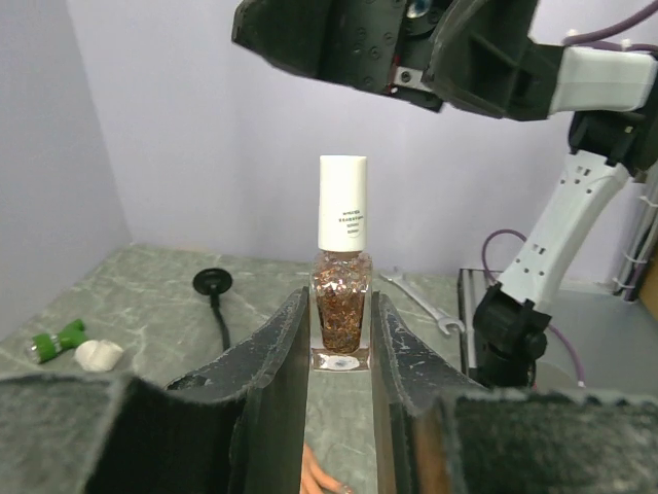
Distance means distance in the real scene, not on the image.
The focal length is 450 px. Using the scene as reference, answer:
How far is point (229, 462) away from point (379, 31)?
22.1 centimetres

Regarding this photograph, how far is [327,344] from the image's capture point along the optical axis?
0.143 m

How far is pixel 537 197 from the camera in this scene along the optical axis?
2.487ft

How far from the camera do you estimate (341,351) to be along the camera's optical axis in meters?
0.144

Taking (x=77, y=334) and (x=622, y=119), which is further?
(x=77, y=334)

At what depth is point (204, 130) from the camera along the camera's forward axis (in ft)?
2.742

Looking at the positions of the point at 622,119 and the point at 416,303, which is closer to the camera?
the point at 622,119

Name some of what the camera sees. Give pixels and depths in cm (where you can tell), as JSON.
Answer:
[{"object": "black cable disc", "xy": [213, 280]}, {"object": "wrench", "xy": [422, 298], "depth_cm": 78.6}, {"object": "glitter nail polish bottle", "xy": [341, 304], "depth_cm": 13.8}]

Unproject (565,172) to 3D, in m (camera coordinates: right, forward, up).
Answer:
(0.283, 0.508, 0.089)

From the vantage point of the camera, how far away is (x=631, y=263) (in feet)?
2.455

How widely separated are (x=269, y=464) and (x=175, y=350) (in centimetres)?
66.8

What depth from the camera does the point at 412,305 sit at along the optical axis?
2.553ft

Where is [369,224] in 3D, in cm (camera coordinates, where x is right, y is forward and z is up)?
(8.0, 85.7, 4.2)

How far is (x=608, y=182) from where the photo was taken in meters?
0.471

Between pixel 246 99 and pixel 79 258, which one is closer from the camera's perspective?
pixel 246 99

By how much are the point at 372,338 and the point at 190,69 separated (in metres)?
0.779

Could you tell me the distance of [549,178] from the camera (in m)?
0.737

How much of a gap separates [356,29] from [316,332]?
0.548 ft
